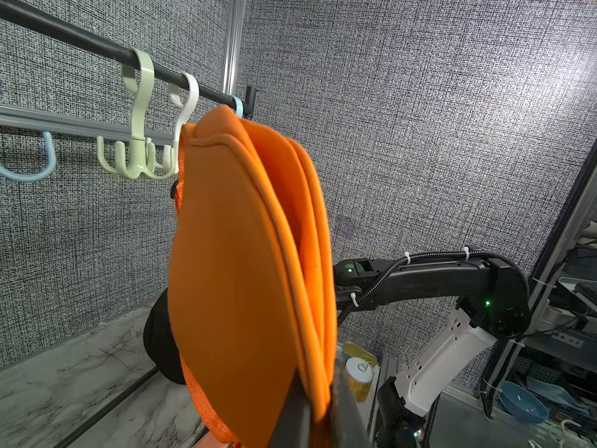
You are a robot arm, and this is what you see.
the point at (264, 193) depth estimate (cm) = 7
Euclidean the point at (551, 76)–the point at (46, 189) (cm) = 110
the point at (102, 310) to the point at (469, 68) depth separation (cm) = 11
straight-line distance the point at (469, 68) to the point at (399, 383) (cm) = 69
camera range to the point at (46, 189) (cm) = 54
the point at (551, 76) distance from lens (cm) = 53
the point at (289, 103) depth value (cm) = 79
